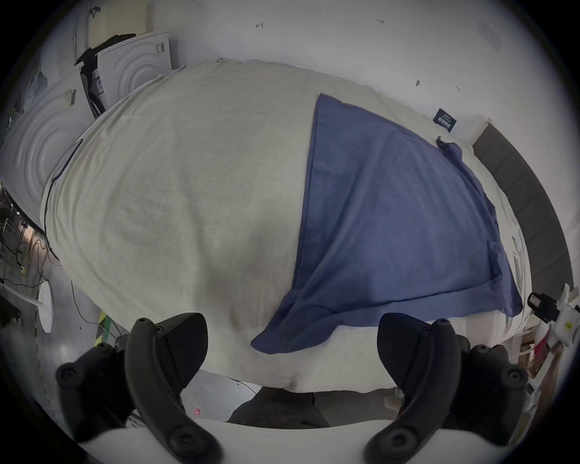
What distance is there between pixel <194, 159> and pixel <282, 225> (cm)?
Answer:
16.5 centimeters
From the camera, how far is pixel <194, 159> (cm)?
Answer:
20.7 centimeters
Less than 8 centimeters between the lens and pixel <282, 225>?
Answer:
No
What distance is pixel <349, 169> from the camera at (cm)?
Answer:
23.4 centimeters
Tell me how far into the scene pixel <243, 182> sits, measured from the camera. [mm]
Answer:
195 millimeters
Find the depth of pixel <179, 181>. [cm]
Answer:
18.5 centimeters
